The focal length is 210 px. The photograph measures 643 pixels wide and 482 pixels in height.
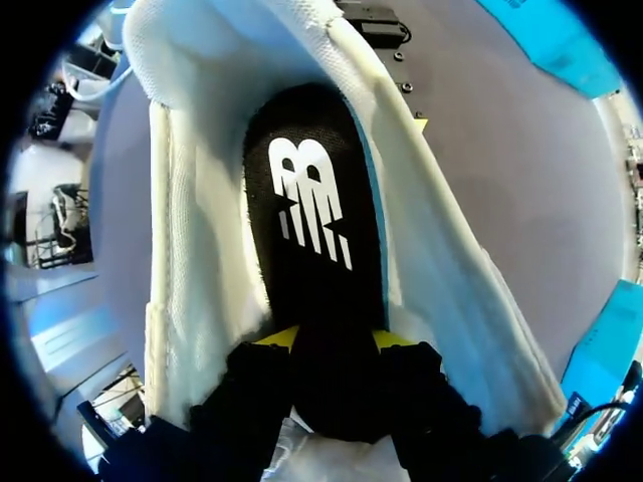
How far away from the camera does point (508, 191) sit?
116 mm

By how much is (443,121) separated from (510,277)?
0.129 m

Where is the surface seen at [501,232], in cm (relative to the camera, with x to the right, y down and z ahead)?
(12.2, -1.1, 12.0)

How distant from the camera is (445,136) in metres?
0.115

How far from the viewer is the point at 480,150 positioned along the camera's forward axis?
11.4 centimetres

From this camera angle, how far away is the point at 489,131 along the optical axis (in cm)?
11.2

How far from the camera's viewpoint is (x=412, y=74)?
0.110 m

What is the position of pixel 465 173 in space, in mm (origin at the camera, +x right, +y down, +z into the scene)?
(88, -50, 117)

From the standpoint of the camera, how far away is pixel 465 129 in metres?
0.113

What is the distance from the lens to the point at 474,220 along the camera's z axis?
0.395 feet

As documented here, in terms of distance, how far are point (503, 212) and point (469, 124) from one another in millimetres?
70

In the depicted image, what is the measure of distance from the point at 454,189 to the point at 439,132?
1.60 inches

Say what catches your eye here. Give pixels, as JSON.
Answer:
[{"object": "white logo", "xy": [312, 231]}]

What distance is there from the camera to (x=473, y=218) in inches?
4.73

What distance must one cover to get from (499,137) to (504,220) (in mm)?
67
